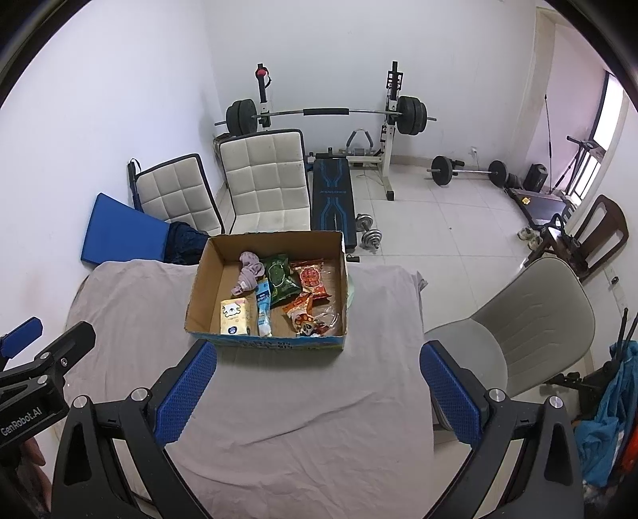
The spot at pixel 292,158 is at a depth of 101.4 centimetres.
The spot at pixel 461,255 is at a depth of 150.0 centimetres.
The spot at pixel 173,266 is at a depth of 65.9 centimetres.
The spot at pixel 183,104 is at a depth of 115.9 centimetres.
